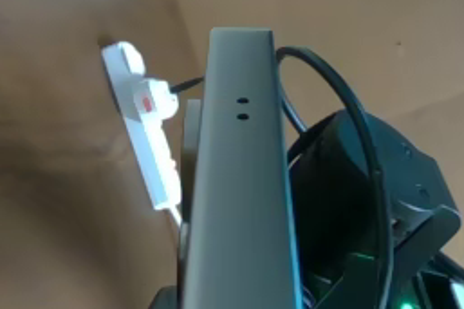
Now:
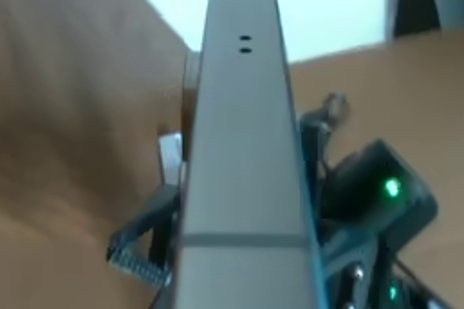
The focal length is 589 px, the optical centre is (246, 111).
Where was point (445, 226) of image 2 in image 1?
[430, 84]
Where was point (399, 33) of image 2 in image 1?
out of view
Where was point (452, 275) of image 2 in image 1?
[443, 133]
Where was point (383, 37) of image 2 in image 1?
out of view
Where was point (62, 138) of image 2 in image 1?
out of view
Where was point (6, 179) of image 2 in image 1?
out of view
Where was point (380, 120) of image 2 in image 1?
out of view
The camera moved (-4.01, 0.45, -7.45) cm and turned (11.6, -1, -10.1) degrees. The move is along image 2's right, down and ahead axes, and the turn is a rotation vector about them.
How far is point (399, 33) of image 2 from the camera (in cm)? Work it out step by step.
Same point in image 1: out of view, so can't triangulate
Depth by eye ~ 113.1 cm
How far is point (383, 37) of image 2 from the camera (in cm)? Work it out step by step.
Same point in image 1: out of view, so can't triangulate
Depth by eye ~ 113.1 cm
